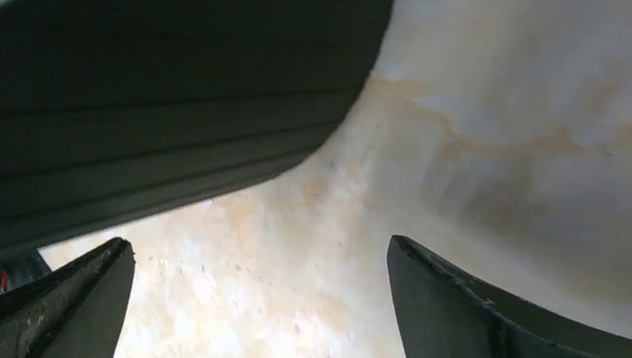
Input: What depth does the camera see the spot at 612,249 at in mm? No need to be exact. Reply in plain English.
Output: Its depth is about 129 mm.
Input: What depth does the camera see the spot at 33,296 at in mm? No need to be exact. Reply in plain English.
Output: Its depth is about 89 mm.
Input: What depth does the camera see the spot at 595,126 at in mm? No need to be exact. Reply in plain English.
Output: Its depth is about 128 mm.
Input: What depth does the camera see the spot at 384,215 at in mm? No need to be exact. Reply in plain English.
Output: Its depth is about 172 mm.
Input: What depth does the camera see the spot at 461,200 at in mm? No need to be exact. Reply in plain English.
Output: Its depth is about 153 mm.
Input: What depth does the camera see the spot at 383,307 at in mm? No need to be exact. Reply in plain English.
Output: Its depth is about 178 mm.
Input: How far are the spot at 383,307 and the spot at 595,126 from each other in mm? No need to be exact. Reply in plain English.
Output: The distance is about 91 mm.
